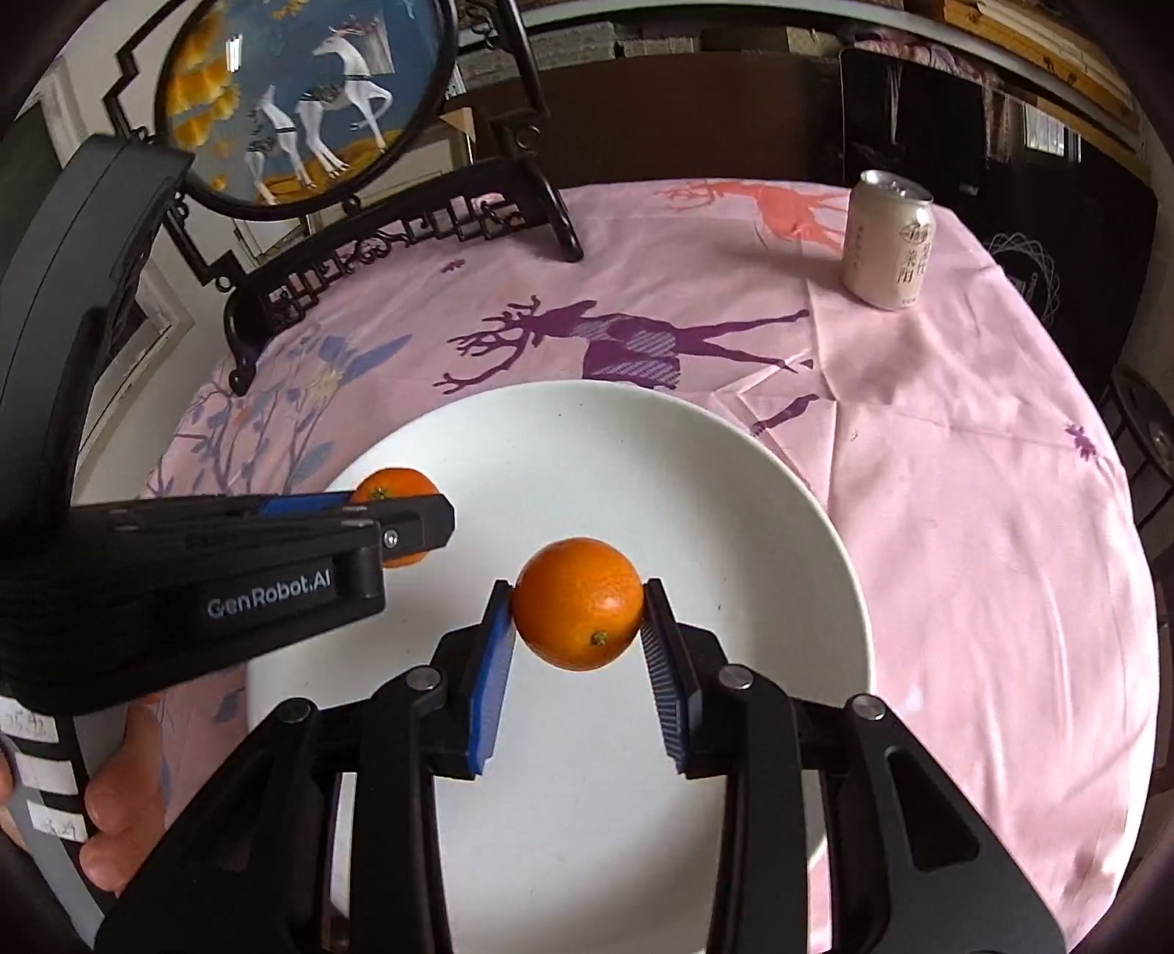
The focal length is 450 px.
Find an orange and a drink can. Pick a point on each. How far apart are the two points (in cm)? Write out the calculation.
Orange: at (577, 601), depth ~ 9.9 cm
Drink can: at (890, 210), depth ~ 19.6 cm
Gap in the image plane ~ 27.8 cm
Depth gap = 19.6 - 9.9 = 9.7 cm
Distance = sqrt(gap in the image plane**2 + depth gap**2) = sqrt(27.8**2 + 9.7**2) = 29.4 cm
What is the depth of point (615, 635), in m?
0.100
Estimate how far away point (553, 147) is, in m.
0.837
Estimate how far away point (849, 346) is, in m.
0.233
